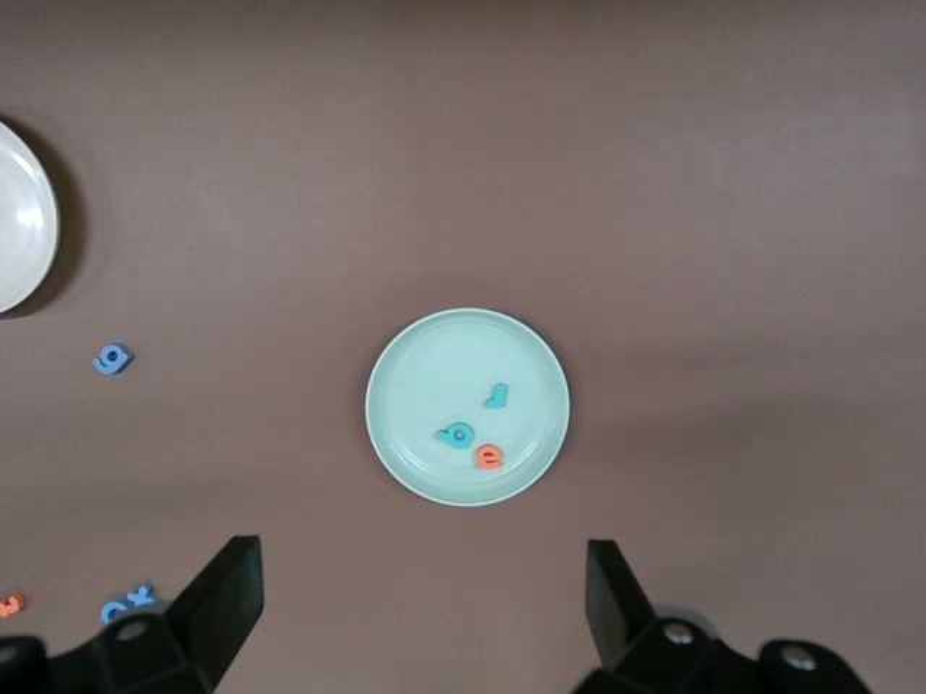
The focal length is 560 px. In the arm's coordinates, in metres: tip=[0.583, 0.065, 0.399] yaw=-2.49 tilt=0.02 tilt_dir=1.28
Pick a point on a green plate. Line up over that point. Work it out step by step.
Green plate: at (468, 382)
Going straight down, the gripper lands at: (459, 357)
Offset right in the picture ~ 0.009 m
Offset up in the picture ~ -0.024 m
Picture right, in the arm's axes = (cos(yaw), sin(yaw)) = (cos(-2.49), sin(-2.49)) = (-0.795, -0.606)
Picture up, in the arm's axes = (-sin(yaw), cos(yaw)) = (0.606, -0.795)
Move = offset right * picture right + offset up * picture up = 0.009 * (-0.795, -0.606) + (-0.024) * (0.606, -0.795) = (-0.022, 0.014) m
Target = tip + move = (0.583, 0.065) + (-0.022, 0.014) = (0.561, 0.079) m
Length of the move = sqrt((-0.022)**2 + 0.014**2) = 0.026 m
Lined up before the move (within 0.02 m)? 0.026 >= 0.02, so no
